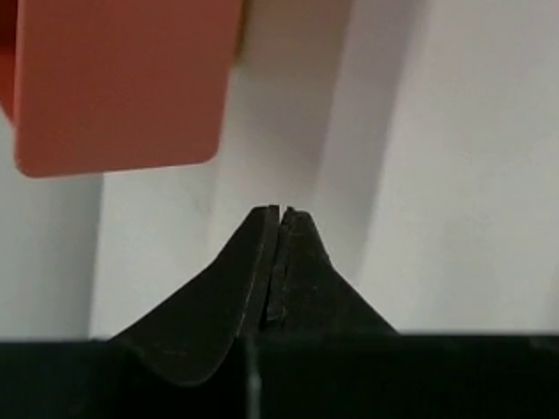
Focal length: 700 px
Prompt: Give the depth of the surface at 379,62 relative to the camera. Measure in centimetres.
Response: 26.5 centimetres.

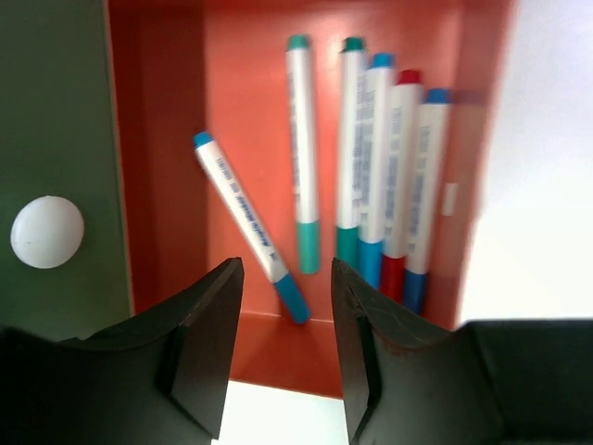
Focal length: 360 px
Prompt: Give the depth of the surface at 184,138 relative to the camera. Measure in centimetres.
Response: 20.3 centimetres.

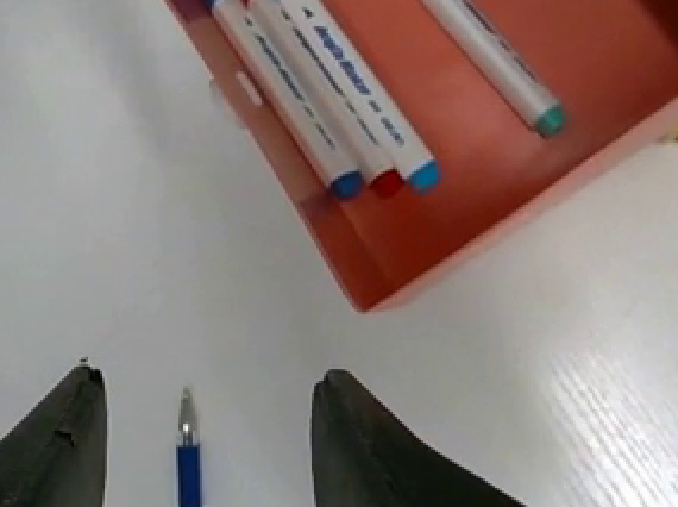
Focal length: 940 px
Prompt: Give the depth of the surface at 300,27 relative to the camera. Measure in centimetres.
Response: 34.9 centimetres.

